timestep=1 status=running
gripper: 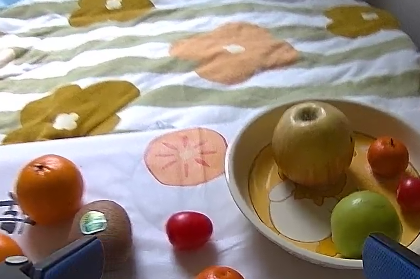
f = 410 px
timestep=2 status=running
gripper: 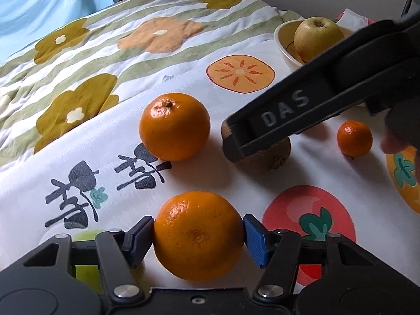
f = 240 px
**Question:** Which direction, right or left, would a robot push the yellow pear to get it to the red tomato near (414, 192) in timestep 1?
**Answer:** right

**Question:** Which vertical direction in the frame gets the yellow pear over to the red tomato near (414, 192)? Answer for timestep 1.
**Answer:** down

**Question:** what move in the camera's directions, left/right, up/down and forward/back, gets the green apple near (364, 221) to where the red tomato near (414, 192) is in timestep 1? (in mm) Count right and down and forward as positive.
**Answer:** 61, -13, 48

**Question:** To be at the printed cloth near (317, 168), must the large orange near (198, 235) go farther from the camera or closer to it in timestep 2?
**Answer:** farther

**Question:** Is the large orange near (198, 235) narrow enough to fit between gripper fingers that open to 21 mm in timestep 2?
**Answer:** No

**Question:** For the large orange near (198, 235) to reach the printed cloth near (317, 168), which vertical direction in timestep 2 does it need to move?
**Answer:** up

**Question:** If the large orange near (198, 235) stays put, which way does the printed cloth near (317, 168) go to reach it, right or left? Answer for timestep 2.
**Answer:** left

